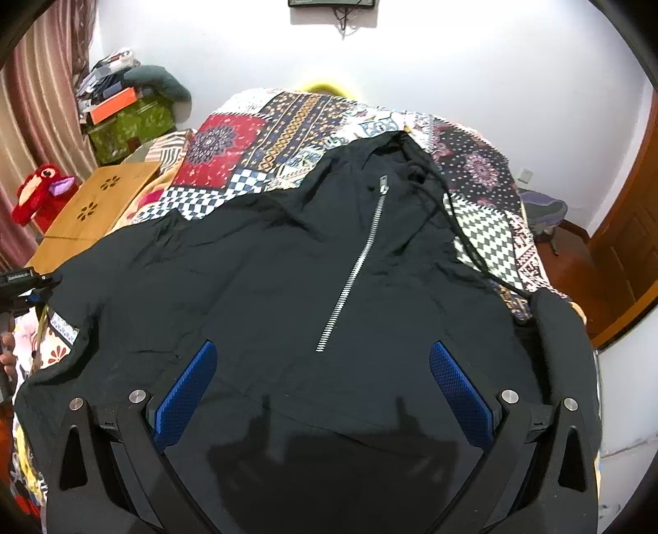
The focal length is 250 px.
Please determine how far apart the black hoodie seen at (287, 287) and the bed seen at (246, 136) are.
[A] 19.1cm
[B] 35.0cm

[B]

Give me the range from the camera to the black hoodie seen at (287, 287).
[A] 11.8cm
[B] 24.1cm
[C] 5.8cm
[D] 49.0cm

[B]

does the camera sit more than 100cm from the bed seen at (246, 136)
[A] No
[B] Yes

[A]

